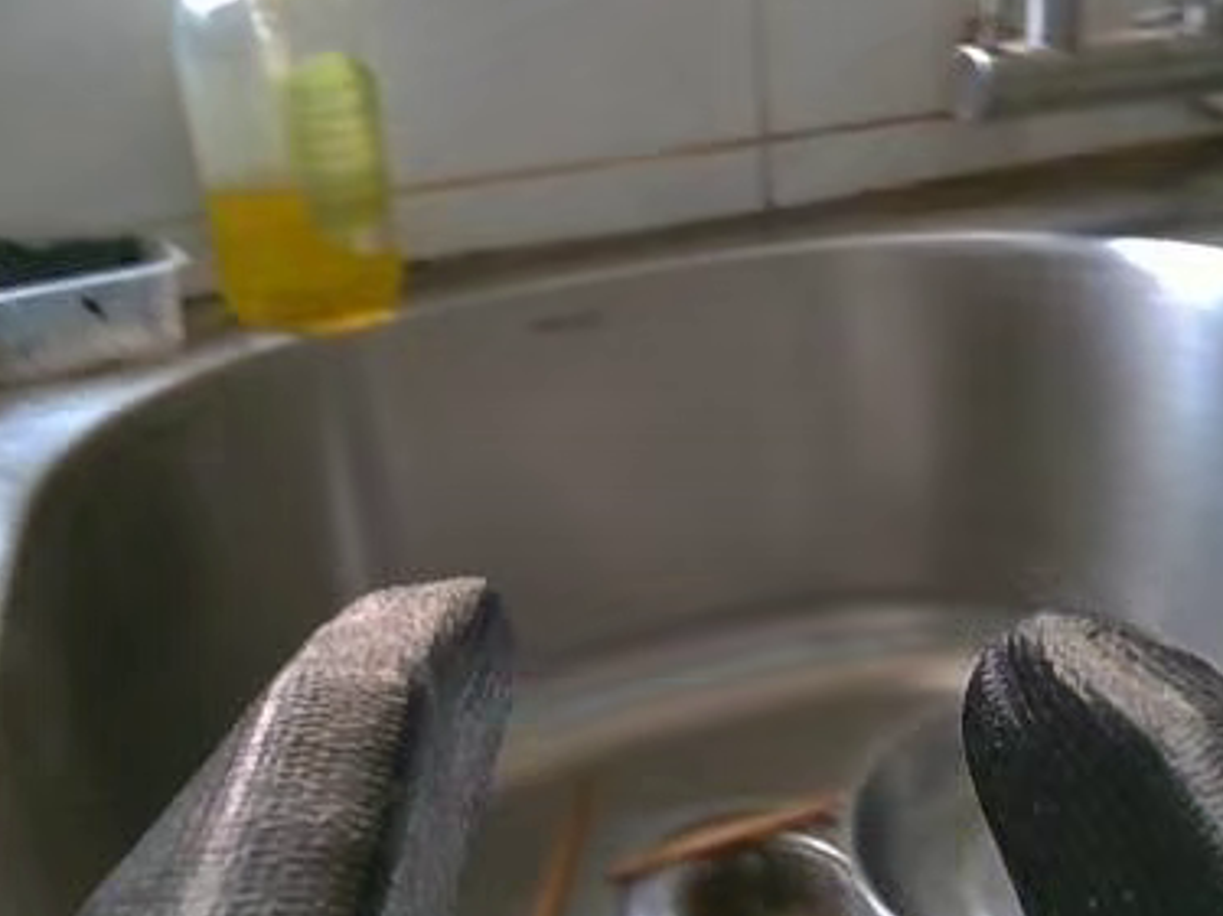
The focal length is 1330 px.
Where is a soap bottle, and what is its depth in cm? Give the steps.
Position in the image: (285, 109)
Opposite edges: (176, 67), (349, 33)
Size in the image = √((349 - 176)² + (67 - 33)²) = 176 px
Physical size ≈ 6.4 cm
Distance from the camera = focal length × physical size / size in the image = 1330 × 6.4 / 176 = 48.4 cm
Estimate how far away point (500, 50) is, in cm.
56.4
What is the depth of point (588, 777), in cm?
55.6
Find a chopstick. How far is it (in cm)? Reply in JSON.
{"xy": [559, 875], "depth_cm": 51.0}
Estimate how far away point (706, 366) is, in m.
0.573
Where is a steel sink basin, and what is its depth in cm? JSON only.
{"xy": [754, 484], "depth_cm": 59.5}
